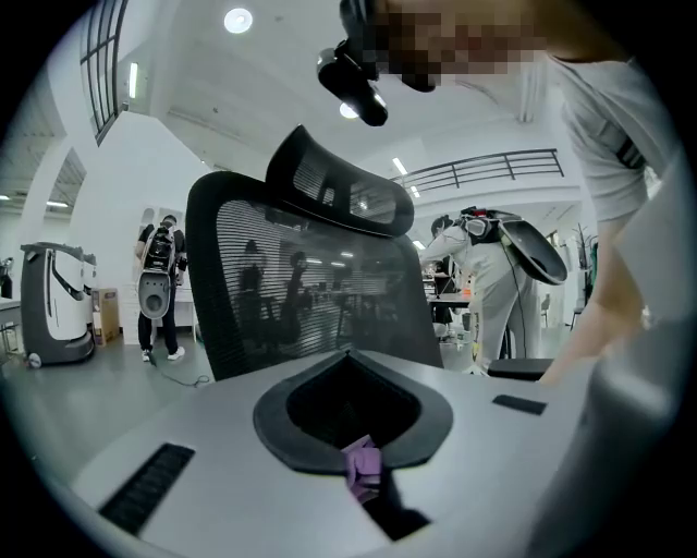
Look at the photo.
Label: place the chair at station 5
<question>How far apart, point to point, are point (338,161) and the curved headrest seen at (344,185), in inches? Roughly is fine. Reply in plain English.</question>
<answer>Straight line: 2 inches.</answer>
<question>How far away does point (380,143) sit from the point where this was shot, in inches? Roughly is fine. Reply in plain English.</question>
<answer>It's roughly 147 inches from the lens.</answer>
<question>the depth at the curved headrest seen at (344,185), in inches? Roughly is fine. Reply in plain English.</question>
<answer>Somewhere near 12 inches.</answer>
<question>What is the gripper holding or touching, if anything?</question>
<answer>A small purple item</answer>
<question>How much distance separates the camera from point (401,307), in inches? Roughly is fine. Reply in plain English.</question>
<answer>It's 14 inches away.</answer>
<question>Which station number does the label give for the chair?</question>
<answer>The label says the chair goes at station 5.</answer>
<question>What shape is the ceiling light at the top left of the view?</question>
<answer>Round</answer>
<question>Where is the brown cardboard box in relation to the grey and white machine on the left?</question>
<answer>The cardboard box is next to the machine, just to its right.</answer>
